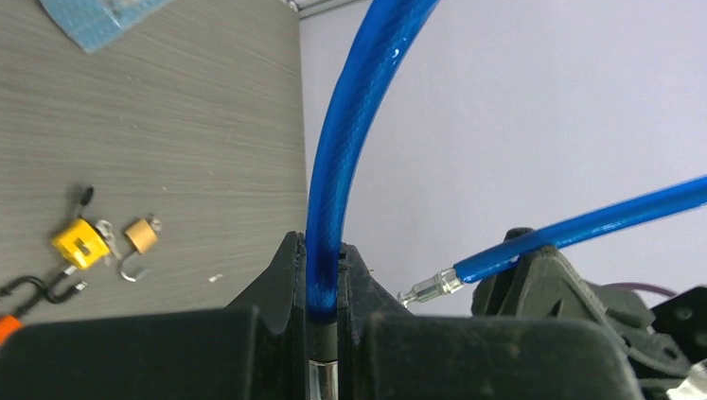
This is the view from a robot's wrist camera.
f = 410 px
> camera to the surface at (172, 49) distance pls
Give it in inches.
24 in, roughly.
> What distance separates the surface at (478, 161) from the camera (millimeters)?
About 790 mm from the camera.
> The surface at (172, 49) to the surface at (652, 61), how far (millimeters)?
757 mm
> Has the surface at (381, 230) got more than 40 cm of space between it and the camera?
Yes.
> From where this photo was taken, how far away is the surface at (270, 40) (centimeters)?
Close to 82 cm.
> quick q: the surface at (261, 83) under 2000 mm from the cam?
Yes.
